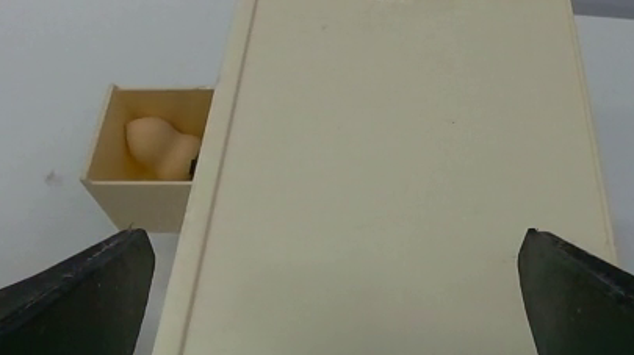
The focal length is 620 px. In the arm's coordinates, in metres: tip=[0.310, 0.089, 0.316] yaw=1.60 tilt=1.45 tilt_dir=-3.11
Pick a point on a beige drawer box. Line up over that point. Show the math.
Beige drawer box: pixel (401, 124)
Where the gripper would land: (343, 349)
Error right in the image: about 0.027 m
Error up in the image: about 0.098 m
Image right, in the arm's axes = (cos(yaw), sin(yaw)) = (cos(1.60), sin(1.60)) = (-0.029, 1.000)
Image up, in the arm's axes = (-sin(yaw), cos(yaw)) = (-1.000, -0.029)
Move = error right * image right + error up * image up = 0.027 * (-0.029, 1.000) + 0.098 * (-1.000, -0.029) = (-0.099, 0.024) m
Target = tip + move = (0.310, 0.089) + (-0.099, 0.024) = (0.211, 0.113) m
Length of the move = sqrt((-0.099)^2 + 0.024^2) = 0.102 m
Lined up to begin with (within 0.02 m)? 0.102 >= 0.02, so no
